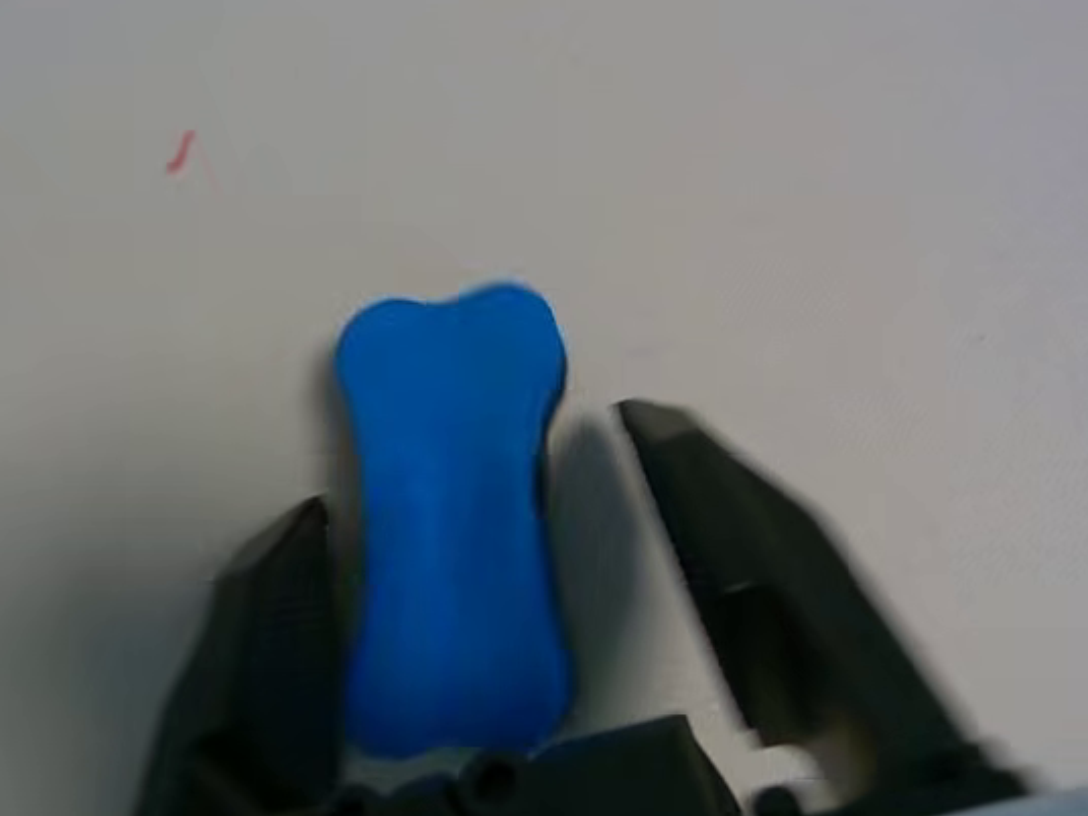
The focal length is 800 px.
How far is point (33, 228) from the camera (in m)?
0.173
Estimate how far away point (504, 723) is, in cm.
12.0
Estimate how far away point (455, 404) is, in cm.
13.1
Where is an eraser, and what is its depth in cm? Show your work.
Position in the image: (449, 512)
Opposite edges: (446, 299), (464, 745)
Apparent size = sqrt((464 - 446)**2 + (745 - 299)**2) = 446 px
True size ~ 7.2 cm
Distance = focal length * true size / apparent size = 800 * 7.2 / 446 = 12.9 cm
